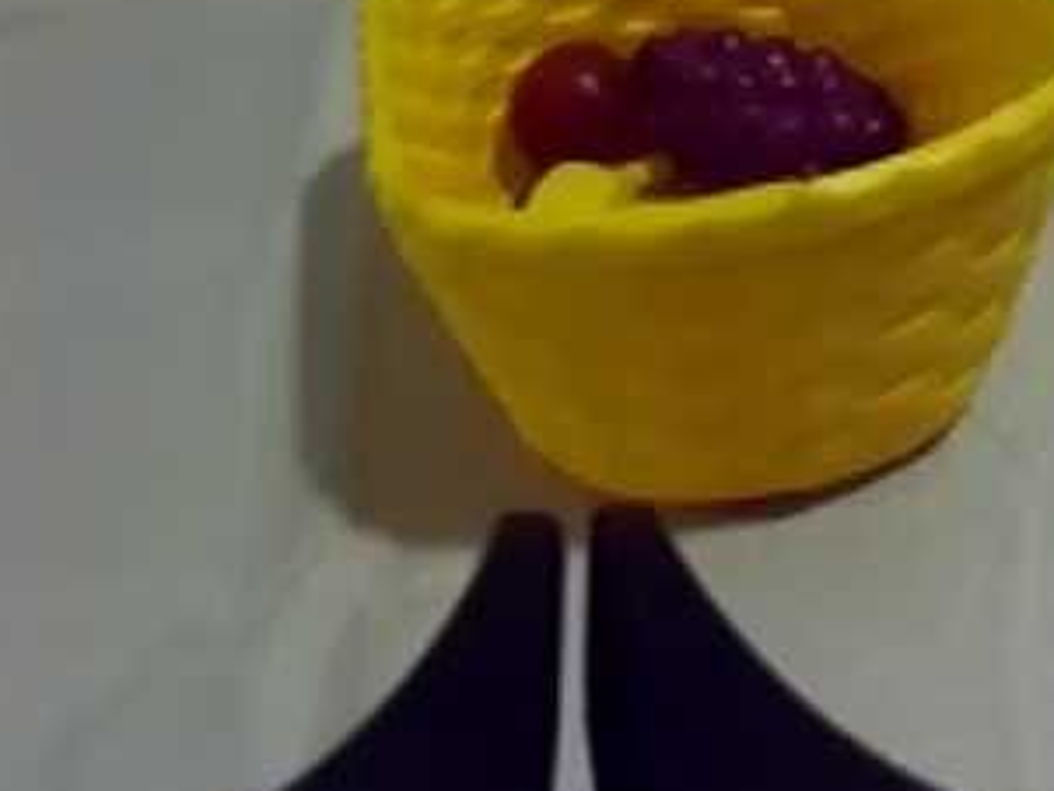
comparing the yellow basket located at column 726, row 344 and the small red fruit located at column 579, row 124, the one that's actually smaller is the small red fruit.
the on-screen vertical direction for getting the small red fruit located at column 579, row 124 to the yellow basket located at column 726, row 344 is down
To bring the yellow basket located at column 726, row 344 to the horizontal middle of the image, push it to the left.
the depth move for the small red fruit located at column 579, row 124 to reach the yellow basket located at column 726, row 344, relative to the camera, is closer
